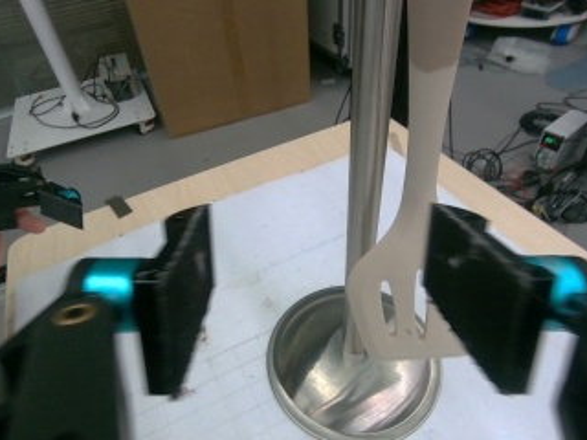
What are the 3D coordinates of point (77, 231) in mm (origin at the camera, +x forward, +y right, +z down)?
(508, -281, 16)

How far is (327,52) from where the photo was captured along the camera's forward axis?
2269 millimetres

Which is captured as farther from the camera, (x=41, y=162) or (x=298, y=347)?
(x=41, y=162)

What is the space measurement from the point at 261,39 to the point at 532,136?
4.170 feet

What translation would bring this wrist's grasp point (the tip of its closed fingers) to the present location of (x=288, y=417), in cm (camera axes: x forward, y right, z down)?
(20.4, -0.8, 15.1)

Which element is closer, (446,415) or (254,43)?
(446,415)

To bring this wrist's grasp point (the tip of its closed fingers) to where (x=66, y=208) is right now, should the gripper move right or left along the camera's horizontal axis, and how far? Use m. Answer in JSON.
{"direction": "left", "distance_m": 0.185}

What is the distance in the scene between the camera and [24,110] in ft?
6.940

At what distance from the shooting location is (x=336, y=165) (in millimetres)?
558

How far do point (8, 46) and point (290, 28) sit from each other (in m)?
1.547

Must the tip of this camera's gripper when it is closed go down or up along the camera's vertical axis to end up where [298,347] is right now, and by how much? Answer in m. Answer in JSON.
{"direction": "down", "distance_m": 0.108}

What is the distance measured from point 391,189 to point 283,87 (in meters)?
1.671

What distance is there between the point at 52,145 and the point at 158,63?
2.110 feet

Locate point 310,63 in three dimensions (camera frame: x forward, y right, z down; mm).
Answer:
(2506, 108, -985)

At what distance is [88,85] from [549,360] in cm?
252.6

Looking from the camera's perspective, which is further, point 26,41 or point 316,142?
point 26,41

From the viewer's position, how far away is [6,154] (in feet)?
6.362

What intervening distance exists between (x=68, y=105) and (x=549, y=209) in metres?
2.278

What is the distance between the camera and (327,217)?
19.02 inches

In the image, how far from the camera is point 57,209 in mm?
313

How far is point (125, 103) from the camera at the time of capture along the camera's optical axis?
207.4 cm

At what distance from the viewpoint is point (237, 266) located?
1.431 ft

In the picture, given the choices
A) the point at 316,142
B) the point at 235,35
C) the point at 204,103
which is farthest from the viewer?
the point at 204,103

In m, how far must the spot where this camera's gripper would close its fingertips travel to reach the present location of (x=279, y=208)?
0.391

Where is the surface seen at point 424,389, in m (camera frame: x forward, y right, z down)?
(0.322, 0.105, 0.136)

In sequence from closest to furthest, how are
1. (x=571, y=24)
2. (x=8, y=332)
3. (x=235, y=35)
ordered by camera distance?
(x=8, y=332) → (x=235, y=35) → (x=571, y=24)

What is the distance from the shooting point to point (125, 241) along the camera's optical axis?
0.478 m
